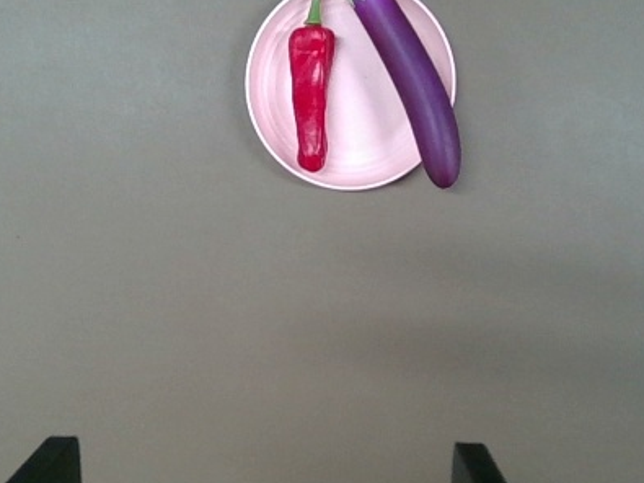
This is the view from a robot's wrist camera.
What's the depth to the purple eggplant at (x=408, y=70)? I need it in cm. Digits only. 56.2
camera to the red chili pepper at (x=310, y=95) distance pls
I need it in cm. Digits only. 59.1
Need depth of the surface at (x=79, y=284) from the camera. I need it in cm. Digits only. 63.7
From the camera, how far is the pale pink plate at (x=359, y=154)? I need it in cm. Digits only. 62.2
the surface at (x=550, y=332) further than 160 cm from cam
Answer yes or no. No
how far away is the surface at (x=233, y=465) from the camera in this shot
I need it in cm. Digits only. 66.8
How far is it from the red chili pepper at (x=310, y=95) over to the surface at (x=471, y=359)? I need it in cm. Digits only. 31.6
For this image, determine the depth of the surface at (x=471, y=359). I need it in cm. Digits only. 66.0
